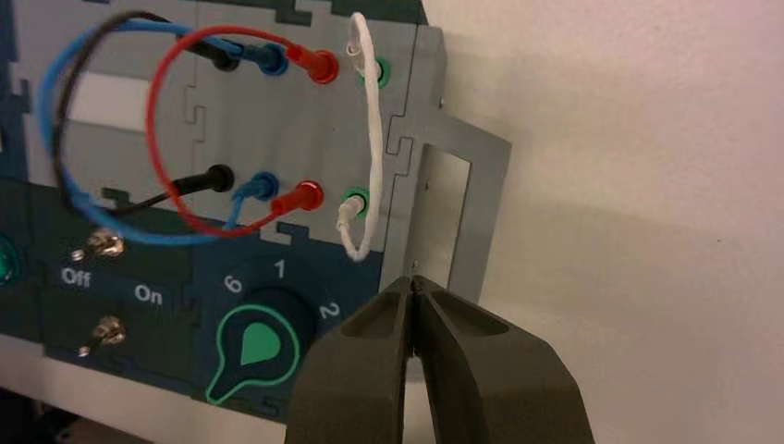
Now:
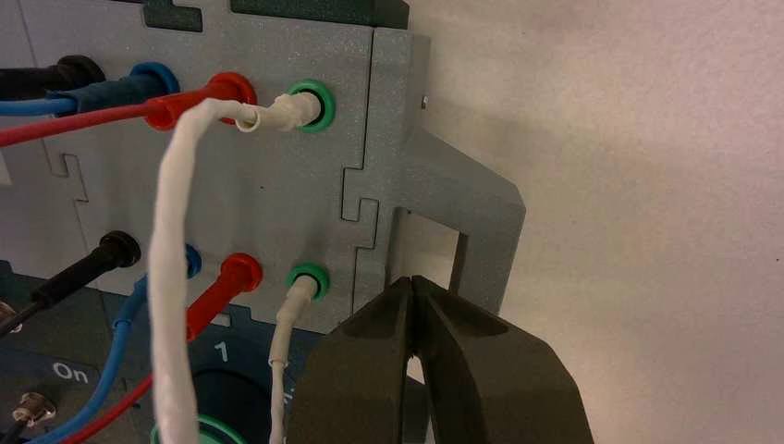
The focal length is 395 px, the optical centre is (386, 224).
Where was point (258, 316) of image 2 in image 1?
[314, 235]
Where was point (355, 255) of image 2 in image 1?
[393, 180]
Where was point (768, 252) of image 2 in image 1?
[682, 194]
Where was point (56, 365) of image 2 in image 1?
[138, 287]
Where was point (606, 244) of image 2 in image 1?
[571, 189]
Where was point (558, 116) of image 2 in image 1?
[533, 95]
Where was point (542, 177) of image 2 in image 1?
[523, 138]
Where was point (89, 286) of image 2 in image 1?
[185, 212]
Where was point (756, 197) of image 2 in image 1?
[668, 153]
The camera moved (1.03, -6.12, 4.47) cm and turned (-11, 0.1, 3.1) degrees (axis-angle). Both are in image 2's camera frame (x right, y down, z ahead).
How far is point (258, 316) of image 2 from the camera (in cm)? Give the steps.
Same point in image 1: (314, 235)
Lens distortion: small
Corrected for the turn = (314, 235) rotated by (11, -0.1, -3.1) degrees = (311, 163)
Parallax in y = 163 - 316 = -153 px
Pixels from centre = 163 - 224 = -61 px
Depth = (focal length × move down - pixels from centre × move ahead) / parallax = (395 × (-6.12) - (-61) × 4.47) / (-153) = (-2417.4 - (-272.67)) / (-153) = -2144.73 / (-153) = 14.0 cm
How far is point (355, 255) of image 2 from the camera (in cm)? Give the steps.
Same point in image 1: (393, 180)
Lens distortion: small
Corrected for the turn = (393, 180) rotated by (11, -0.1, -3.1) degrees = (388, 100)
Parallax in y = 100 - 255 = -155 px
Pixels from centre = 100 - 224 = -124 px
Depth = (focal length × move down - pixels from centre × move ahead) / parallax = (395 × (-6.12) - (-124) × 4.47) / (-155) = (-2417.4 - (-554.28)) / (-155) = -1863.12 / (-155) = 12.0 cm
